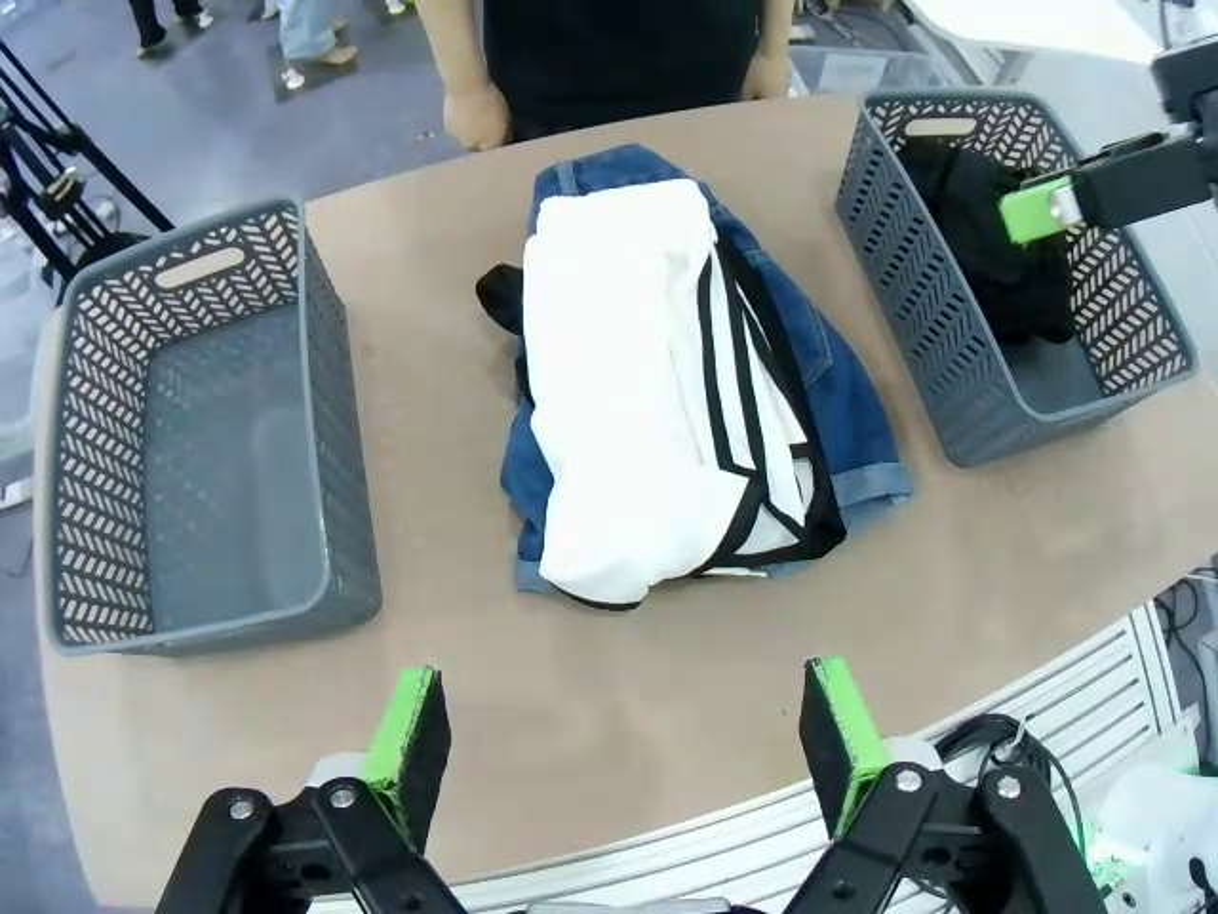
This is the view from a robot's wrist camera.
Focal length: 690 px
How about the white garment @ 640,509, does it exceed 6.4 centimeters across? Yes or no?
Yes.
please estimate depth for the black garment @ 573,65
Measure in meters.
0.674 meters.
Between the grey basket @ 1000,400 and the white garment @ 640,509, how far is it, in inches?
Straight line: 10.0 inches.
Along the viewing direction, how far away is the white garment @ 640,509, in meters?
Looks like 0.399 meters.
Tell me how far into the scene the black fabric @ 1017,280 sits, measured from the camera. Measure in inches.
About 17.4 inches from the camera.
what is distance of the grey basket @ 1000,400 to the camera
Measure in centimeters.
That's 41.0 centimeters.
